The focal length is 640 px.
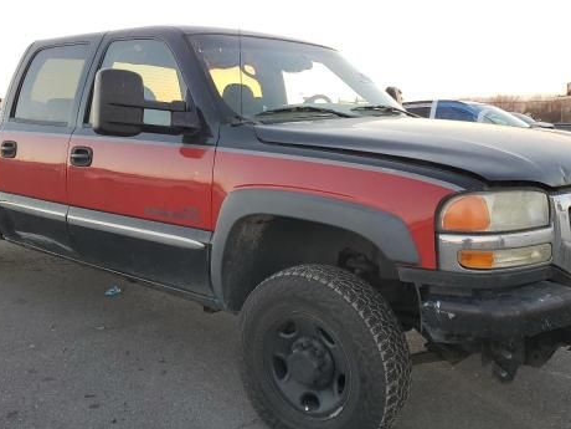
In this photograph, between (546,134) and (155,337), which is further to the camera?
(155,337)

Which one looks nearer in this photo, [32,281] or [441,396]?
[441,396]

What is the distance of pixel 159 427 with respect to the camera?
3007mm

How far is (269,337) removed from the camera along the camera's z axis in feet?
9.37

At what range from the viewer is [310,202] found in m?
2.65

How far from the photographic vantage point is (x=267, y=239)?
311 centimetres

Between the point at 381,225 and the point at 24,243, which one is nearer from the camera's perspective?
the point at 381,225

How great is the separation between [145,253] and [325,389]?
1273 mm

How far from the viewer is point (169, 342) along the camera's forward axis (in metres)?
4.10

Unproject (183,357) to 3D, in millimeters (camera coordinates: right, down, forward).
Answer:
(-626, 872, 3867)

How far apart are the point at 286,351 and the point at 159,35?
6.16ft

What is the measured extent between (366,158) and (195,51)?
129cm

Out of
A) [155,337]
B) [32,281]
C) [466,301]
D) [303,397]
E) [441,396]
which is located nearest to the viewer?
[466,301]

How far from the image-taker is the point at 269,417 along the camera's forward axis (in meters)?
2.90

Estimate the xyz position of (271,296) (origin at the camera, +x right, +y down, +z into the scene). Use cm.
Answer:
(-6, 36, 279)

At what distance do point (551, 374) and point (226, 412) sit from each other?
1.85 m

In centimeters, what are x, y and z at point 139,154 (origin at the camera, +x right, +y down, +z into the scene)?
(-78, -32, 337)

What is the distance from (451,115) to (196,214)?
8.34m

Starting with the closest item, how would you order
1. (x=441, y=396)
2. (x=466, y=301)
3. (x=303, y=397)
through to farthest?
(x=466, y=301), (x=303, y=397), (x=441, y=396)

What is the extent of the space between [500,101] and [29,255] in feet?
138

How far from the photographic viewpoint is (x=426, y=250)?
2400 mm

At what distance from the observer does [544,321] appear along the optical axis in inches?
92.2

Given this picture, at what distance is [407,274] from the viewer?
245cm
